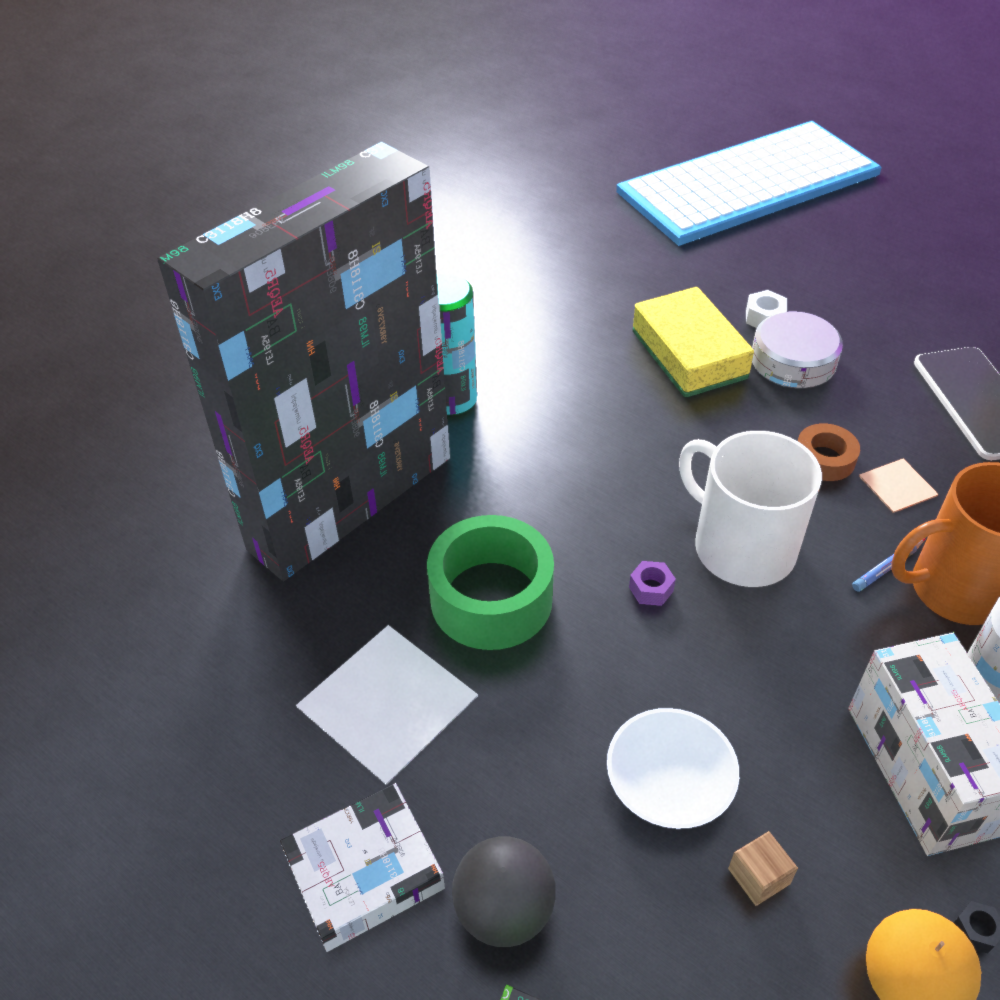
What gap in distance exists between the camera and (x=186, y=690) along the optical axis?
81.7cm

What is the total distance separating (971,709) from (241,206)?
0.979 m

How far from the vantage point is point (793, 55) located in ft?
4.959

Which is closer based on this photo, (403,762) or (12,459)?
(403,762)

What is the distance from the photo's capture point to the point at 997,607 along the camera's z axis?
749 mm

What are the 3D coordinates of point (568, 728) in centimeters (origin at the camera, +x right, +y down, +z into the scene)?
(5.2, 17.2, 79.0)

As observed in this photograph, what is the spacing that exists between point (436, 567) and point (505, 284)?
0.440 meters

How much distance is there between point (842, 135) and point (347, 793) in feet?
3.502

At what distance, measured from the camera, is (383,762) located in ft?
2.530

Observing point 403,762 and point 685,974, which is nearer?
point 685,974

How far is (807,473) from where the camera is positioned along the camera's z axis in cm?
85.3

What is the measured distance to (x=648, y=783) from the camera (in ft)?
2.478

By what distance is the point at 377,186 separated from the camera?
0.738 meters

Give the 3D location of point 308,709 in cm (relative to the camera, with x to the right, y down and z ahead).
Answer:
(-14.6, 16.0, 80.2)

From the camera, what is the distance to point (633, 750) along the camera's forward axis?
30.24 inches

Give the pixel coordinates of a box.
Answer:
(362,866)

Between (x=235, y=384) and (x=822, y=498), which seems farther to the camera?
(x=822, y=498)

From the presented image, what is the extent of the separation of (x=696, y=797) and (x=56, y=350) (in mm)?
785
